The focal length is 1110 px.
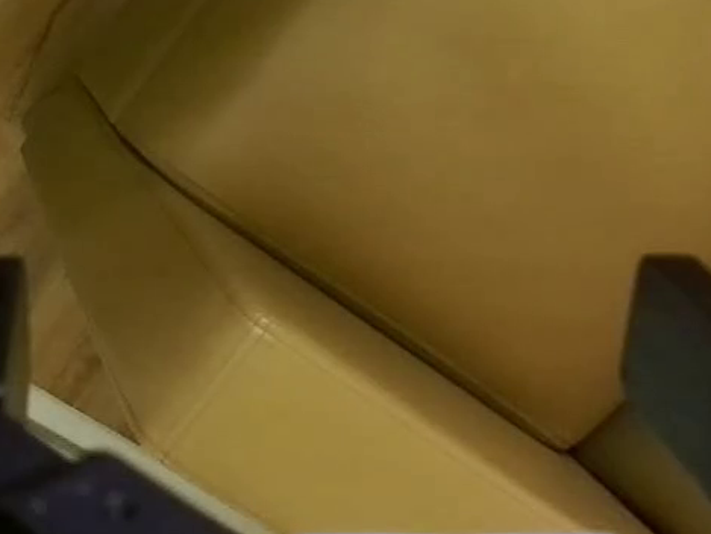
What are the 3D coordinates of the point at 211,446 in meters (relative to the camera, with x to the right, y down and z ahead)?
(-0.079, 0.098, 0.611)

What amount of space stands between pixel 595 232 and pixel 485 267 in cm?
9.2

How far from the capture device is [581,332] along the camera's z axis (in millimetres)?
934

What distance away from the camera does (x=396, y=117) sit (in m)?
0.799

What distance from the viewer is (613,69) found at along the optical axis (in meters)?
0.853

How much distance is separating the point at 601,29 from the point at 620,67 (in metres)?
0.035

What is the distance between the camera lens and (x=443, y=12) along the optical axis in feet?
2.576

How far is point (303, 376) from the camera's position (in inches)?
23.39

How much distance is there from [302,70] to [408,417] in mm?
271

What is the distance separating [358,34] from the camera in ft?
2.526

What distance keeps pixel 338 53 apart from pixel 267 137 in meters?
0.075

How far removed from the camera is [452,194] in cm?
83.8

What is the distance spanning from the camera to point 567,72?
839 millimetres

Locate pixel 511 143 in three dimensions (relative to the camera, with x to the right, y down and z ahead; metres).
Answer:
(0.110, -0.091, 0.842)

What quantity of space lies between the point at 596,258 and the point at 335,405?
37.0cm

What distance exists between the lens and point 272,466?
2.047 ft

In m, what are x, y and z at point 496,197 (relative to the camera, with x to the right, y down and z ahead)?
(0.100, -0.052, 0.854)
